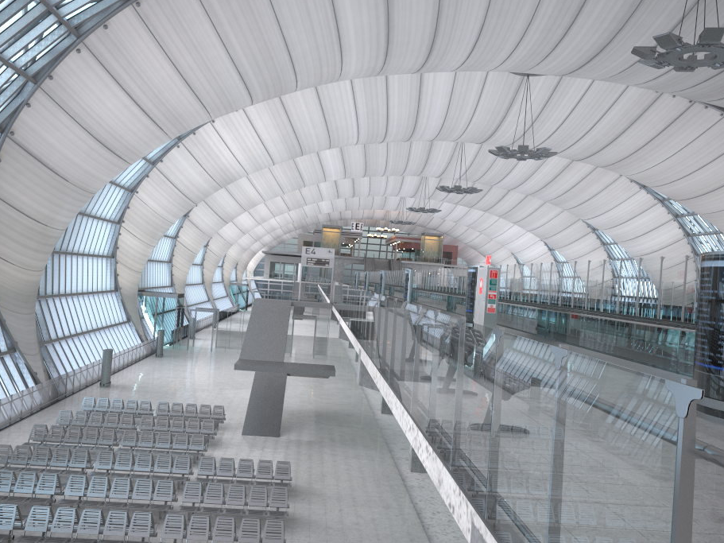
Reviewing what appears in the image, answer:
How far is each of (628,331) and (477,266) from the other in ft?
23.9

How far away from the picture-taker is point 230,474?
65.1 ft

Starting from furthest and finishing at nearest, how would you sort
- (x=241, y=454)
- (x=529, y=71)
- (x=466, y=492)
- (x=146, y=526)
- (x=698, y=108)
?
1. (x=698, y=108)
2. (x=529, y=71)
3. (x=241, y=454)
4. (x=146, y=526)
5. (x=466, y=492)

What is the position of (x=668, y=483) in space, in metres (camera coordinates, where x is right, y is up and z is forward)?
(0.87, -0.60, 2.01)

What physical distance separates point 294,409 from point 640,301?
20.0 metres

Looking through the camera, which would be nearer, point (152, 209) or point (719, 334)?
point (719, 334)

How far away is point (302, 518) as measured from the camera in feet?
59.5

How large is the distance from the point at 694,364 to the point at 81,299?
3716 centimetres

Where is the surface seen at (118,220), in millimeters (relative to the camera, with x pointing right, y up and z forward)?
(-15504, 3232, 44517)

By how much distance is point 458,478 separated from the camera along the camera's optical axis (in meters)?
4.58

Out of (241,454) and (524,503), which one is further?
(241,454)

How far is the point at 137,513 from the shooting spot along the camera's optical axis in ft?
49.8

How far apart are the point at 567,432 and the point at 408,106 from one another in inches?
1730

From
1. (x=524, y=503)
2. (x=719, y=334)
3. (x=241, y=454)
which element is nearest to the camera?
(x=524, y=503)

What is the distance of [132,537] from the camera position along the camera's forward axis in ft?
52.7

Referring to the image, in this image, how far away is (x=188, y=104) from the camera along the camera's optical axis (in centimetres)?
2926

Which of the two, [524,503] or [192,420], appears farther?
[192,420]

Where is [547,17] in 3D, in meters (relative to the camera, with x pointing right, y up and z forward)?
(7.51, 10.25, 28.50)

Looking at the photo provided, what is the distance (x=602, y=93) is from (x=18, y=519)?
39.7 metres

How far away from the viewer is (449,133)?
4975 centimetres

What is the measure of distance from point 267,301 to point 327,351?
89.3ft

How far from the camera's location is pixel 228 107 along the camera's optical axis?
31.5 metres

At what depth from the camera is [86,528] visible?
15.4 m
